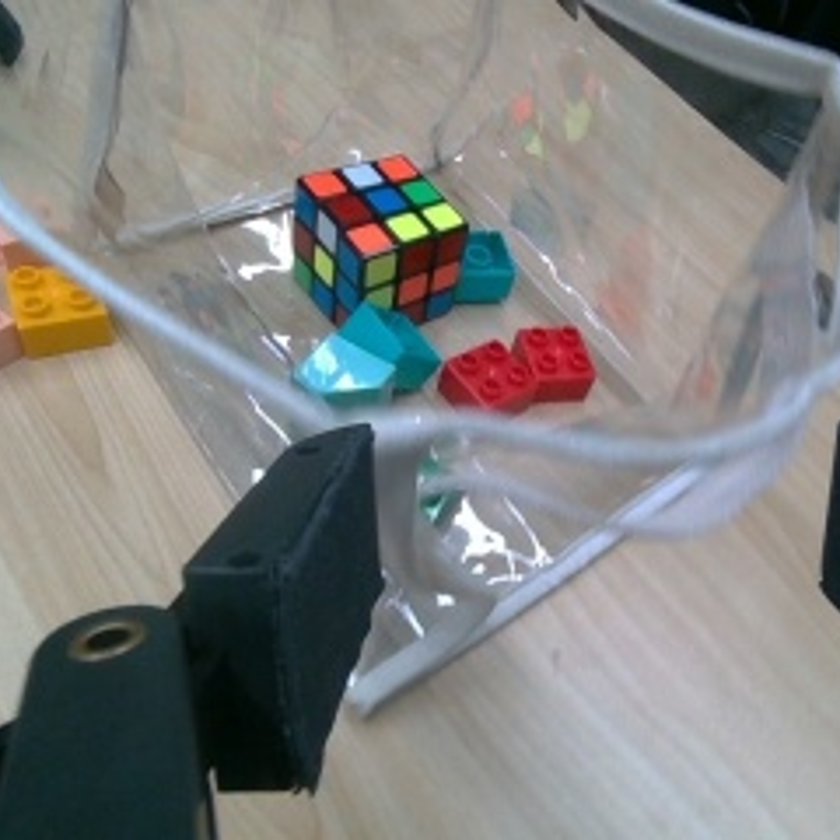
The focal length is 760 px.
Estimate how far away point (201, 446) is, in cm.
30.2
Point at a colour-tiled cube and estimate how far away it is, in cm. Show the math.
Location: (383, 229)
Endpoints: (294, 242), (468, 235)
Apparent span = √((468 − 294)² + (242 − 235)²) = 174 px
Actual span ≈ 8.0 cm
Depth = focal length × actual span ÷ apparent span = 760 × 8.0 ÷ 174 = 34.9 cm
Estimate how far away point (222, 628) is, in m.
0.066
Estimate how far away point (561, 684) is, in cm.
28.3
